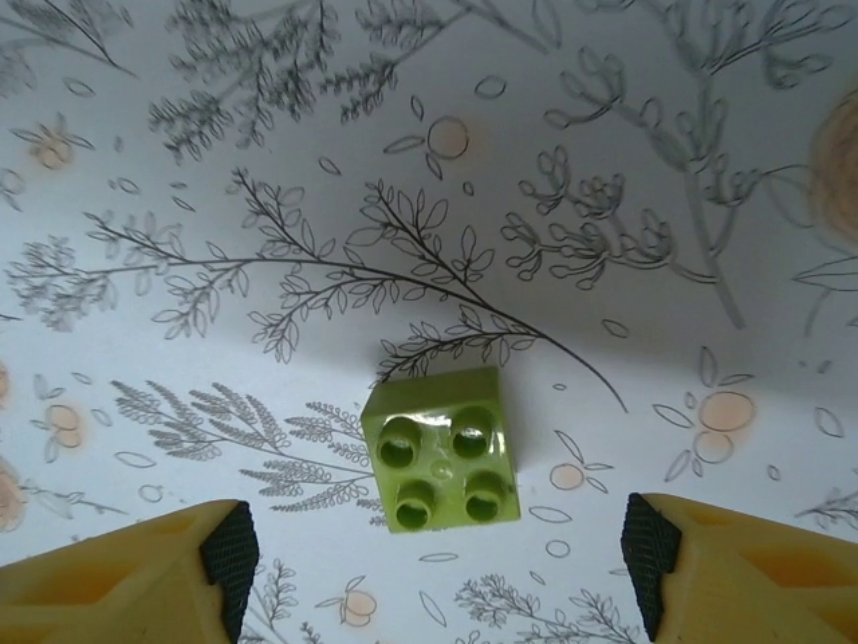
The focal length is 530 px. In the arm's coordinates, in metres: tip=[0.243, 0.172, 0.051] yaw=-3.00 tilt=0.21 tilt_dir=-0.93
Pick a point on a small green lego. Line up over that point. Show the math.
Small green lego: pixel (433, 428)
Going straight down, the gripper lands at: (448, 456)
Error right in the image ≈ -0.003 m
Error up in the image ≈ 0.007 m
Image right, in the arm's axes = (cos(yaw), sin(yaw)) = (cos(-3.00), sin(-3.00)) = (-0.990, -0.141)
Image up, in the arm's axes = (-sin(yaw), cos(yaw)) = (0.141, -0.990)
Move = error right × image right + error up × image up = -0.003 × (-0.990, -0.141) + 0.007 × (0.141, -0.990) = (0.004, -0.007) m
Target = tip + move = (0.243, 0.172) + (0.004, -0.007) = (0.247, 0.165) m
Distance to move = √(0.004² + (-0.007)²) = 0.008 m
Lined up before moving (within 0.02 m)? 0.008 < 0.02, so yes
